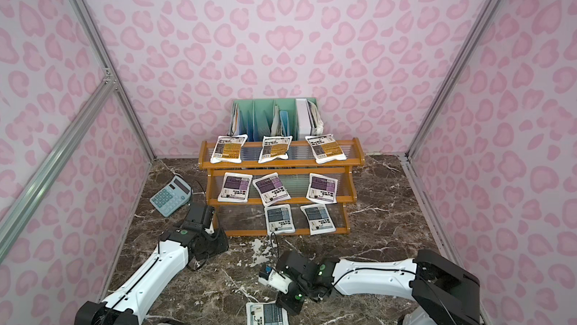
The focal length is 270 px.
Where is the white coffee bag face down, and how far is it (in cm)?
(229, 148), 81.9 cm
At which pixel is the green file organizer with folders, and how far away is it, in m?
(299, 119), 0.980 m
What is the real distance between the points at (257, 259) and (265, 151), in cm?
37.5
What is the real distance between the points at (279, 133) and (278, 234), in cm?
36.1
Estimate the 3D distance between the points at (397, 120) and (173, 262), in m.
1.033
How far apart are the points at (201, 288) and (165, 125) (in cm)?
68.1
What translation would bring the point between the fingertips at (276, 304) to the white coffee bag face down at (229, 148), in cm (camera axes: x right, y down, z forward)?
-14.2, -46.8, 0.5
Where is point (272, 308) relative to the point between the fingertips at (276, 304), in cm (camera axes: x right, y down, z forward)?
-1.0, 0.9, -0.3
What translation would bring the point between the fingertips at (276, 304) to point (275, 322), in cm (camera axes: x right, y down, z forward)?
-0.4, 3.8, -2.8
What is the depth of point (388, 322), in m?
0.800
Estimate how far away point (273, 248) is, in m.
0.951
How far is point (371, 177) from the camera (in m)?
1.161
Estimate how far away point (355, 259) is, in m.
0.928
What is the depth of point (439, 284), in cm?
50.4
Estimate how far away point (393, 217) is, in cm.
103.4
